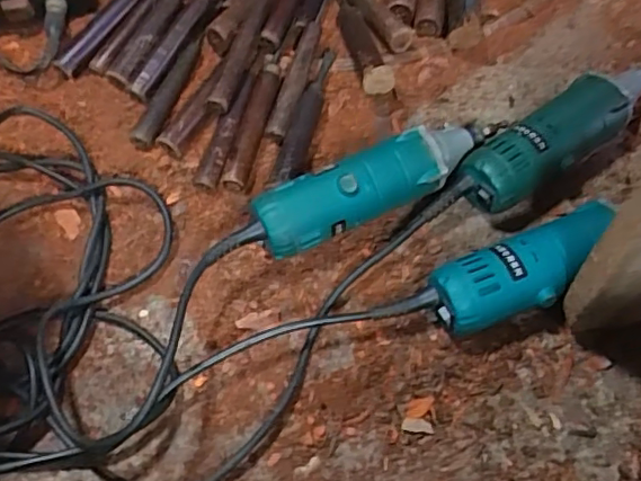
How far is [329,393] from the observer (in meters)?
0.456

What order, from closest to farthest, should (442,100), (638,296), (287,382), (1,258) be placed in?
(638,296) → (287,382) → (1,258) → (442,100)

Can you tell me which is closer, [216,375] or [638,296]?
[638,296]

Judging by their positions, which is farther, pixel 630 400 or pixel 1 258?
pixel 1 258

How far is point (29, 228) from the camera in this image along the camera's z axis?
52.1 cm

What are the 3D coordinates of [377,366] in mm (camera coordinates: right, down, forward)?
(41, 90, 460)

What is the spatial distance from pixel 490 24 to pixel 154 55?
29.8 cm

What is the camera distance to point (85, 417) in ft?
1.487

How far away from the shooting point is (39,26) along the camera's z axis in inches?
23.98

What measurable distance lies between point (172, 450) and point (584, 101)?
1.314 feet

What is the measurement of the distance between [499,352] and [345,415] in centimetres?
12.0

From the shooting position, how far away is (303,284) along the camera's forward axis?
0.491 m

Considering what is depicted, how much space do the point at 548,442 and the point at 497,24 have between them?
0.366 metres

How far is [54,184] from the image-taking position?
20.79 inches

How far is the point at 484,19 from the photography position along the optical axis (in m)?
0.579

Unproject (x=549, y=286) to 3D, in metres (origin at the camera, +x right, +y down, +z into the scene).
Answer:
(0.157, 0.032, 0.440)

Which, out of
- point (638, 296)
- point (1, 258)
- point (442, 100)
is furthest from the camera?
point (442, 100)

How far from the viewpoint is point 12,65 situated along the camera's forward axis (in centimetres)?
58.0

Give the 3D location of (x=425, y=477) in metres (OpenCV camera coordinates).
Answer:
(0.070, 0.157, 0.427)

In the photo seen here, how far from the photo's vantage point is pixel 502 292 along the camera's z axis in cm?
43.3

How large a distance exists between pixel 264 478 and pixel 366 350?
0.112 metres

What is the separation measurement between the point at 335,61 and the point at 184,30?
0.134 metres

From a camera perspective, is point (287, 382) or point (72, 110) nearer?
point (287, 382)
